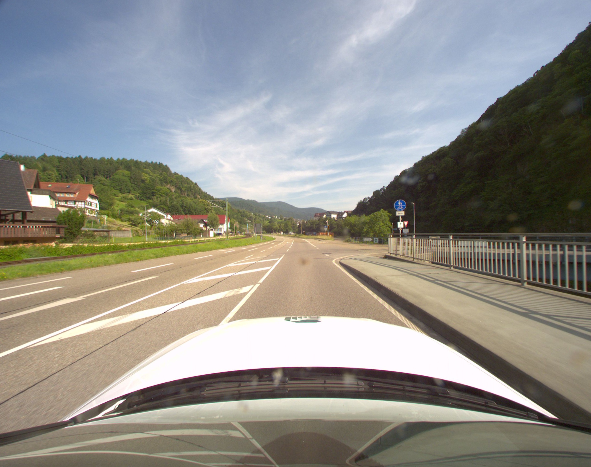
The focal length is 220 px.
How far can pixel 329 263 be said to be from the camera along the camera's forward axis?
11187mm

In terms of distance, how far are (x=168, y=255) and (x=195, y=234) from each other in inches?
2107

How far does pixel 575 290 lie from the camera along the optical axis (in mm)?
4105

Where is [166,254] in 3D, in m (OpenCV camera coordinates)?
(-10.01, 1.67, 16.66)

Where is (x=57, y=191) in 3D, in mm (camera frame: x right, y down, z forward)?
(-77444, -12718, 70587)

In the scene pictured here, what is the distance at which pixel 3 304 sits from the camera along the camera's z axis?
5118 mm

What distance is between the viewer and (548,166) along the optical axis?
70.8 m

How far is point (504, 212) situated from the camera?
243 feet

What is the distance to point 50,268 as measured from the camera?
361 inches

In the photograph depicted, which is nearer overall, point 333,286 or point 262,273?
point 333,286

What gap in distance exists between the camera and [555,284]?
176 inches

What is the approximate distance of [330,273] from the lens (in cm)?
858

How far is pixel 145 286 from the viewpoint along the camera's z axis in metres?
6.81

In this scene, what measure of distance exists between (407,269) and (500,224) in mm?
93224

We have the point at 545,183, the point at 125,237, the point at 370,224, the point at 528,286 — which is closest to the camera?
the point at 528,286

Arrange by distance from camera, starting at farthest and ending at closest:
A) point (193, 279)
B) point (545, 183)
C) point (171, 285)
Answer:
1. point (545, 183)
2. point (193, 279)
3. point (171, 285)

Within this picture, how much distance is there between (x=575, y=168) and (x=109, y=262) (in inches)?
4146

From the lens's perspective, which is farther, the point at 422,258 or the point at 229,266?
the point at 229,266

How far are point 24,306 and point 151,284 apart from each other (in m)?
2.61

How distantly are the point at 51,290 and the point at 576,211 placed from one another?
310 feet

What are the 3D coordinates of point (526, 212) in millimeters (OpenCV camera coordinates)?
(70812, -6163, 69055)

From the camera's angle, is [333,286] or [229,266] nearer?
[333,286]

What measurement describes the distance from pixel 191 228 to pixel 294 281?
6183 centimetres
